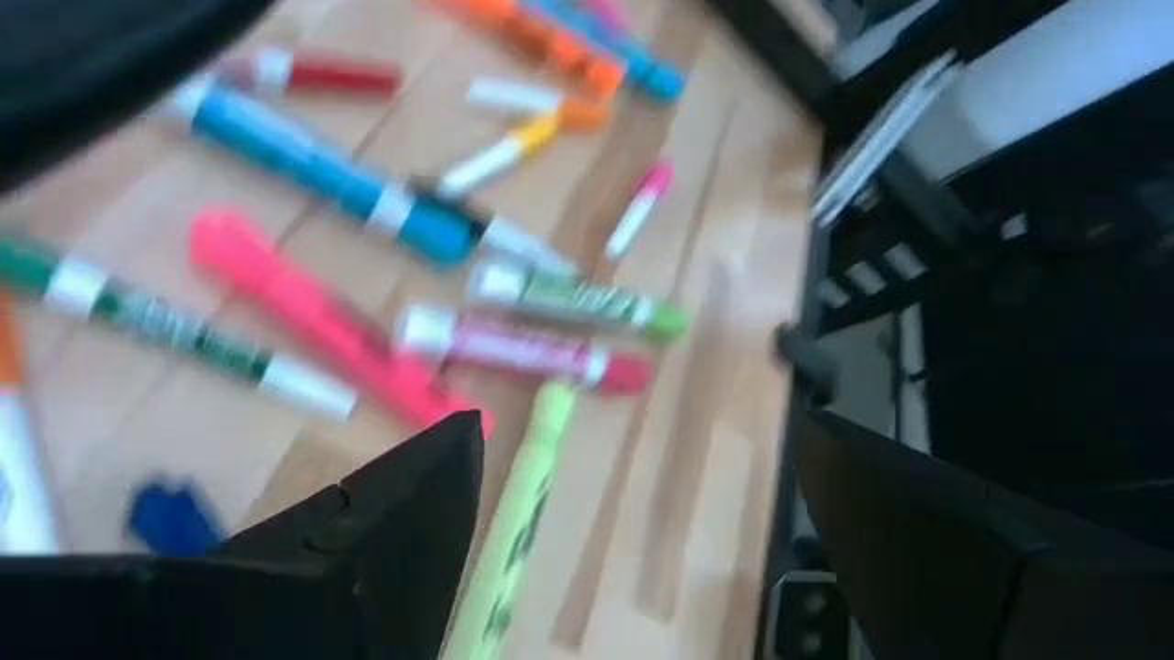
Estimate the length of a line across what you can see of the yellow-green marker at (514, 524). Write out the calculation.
Real span ≈ 1.7 cm
Edges: (492, 517), (536, 531)
Apparent span = sqrt((536 - 492)^2 + (531 - 517)^2) = 46 px
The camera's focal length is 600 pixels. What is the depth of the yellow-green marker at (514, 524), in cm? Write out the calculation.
Depth = focal length * real span / apparent span = 600 * 1.7 / 46 = 22.2 cm
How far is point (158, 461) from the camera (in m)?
0.174
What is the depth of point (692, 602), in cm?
27.5
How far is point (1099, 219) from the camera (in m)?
0.525
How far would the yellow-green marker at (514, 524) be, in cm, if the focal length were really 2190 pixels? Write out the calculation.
Depth = focal length * real span / apparent span = 2190 * 1.7 / 46 = 80.9 cm
